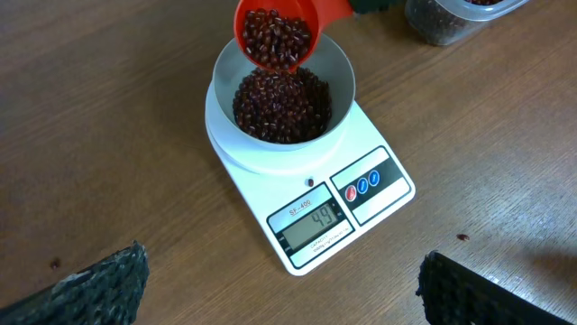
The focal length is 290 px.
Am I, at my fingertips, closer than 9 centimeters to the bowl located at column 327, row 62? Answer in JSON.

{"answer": false}

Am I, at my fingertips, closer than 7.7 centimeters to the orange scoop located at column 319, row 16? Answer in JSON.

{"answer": false}

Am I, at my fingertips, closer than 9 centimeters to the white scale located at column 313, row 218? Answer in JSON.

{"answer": false}

